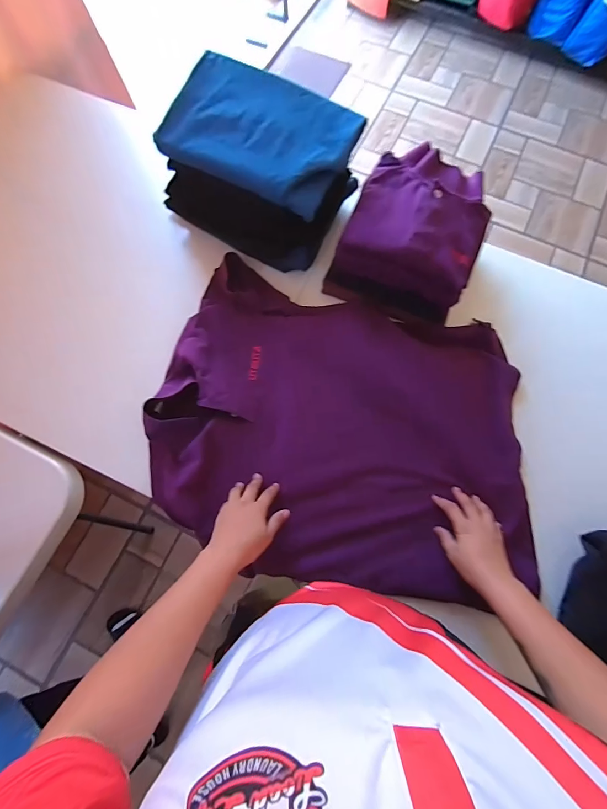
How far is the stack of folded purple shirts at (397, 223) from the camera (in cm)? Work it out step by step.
Endpoints: (438, 151), (379, 308)
True size ≈ 30.5 cm
Size in pixels = √((438 − 379)² + (308 − 151)²) = 168 px
Focal length ≈ 360 px
Distance from the camera = focal length × true size ÷ size in pixels = 360 × 30.5 ÷ 168 = 65.4 cm
